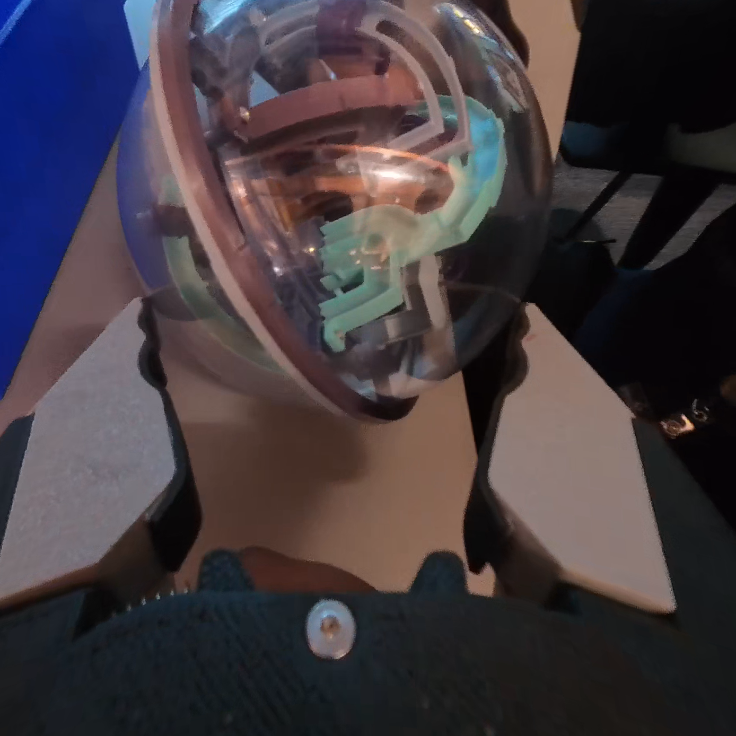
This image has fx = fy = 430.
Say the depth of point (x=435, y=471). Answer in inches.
around 8.4 in
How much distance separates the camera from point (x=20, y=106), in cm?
around 17.5 cm
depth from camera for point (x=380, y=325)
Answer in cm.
around 10.6 cm
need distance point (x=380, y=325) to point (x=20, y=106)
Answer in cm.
around 20.8 cm
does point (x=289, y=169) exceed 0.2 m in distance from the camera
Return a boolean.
false
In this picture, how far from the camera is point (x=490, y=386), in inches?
around 16.3 in
